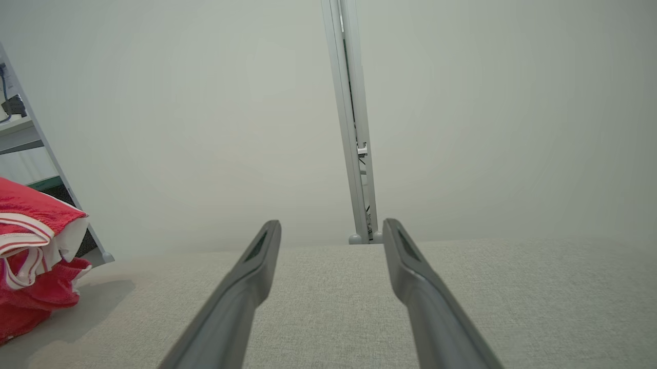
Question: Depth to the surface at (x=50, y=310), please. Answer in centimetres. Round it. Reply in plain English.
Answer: The camera is separated from the surface at (x=50, y=310) by 36 centimetres.

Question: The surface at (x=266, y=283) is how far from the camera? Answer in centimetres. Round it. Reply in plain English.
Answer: Along the camera's viewing axis, the surface at (x=266, y=283) is 8 centimetres out.

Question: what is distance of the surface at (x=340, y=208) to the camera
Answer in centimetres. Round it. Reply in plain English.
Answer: In camera coordinates, the surface at (x=340, y=208) has a depth of 73 centimetres.

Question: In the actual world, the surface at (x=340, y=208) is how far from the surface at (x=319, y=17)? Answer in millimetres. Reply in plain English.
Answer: The surface at (x=340, y=208) and the surface at (x=319, y=17) are 470 millimetres apart.

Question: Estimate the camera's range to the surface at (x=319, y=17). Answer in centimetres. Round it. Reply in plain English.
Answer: The range from the camera to the surface at (x=319, y=17) is 57 centimetres.

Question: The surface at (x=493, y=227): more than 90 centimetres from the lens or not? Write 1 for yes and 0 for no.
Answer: 0

